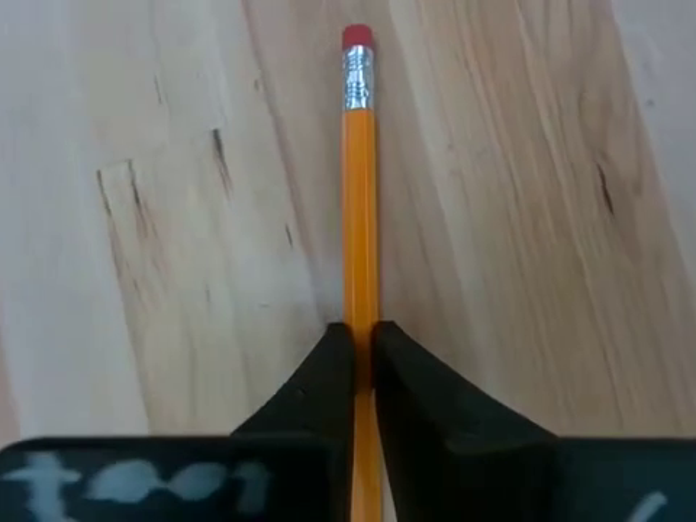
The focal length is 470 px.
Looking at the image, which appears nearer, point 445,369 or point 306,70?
point 445,369

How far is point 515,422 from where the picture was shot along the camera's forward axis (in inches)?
2.51

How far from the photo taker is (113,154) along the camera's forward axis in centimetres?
11.4

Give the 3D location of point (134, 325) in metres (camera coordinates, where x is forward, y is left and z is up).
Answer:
(0.115, 0.054, -0.016)

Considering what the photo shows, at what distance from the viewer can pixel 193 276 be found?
111 millimetres

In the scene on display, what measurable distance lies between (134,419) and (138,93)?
0.267 feet

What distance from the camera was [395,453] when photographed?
82 millimetres

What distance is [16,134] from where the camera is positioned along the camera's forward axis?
12.0 cm

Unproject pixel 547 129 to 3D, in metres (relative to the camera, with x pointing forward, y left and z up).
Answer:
(0.095, -0.039, 0.026)

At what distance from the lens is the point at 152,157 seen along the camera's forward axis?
4.42 inches

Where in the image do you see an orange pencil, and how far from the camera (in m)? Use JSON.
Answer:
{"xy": [357, 189], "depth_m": 0.100}

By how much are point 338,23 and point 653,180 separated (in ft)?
0.233

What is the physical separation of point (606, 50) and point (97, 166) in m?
0.116

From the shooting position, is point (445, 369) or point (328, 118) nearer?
point (445, 369)

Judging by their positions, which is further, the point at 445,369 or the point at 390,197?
the point at 390,197

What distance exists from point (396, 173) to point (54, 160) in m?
0.089

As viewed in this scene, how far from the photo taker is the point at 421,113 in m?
0.100

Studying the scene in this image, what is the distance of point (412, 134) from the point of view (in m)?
0.100
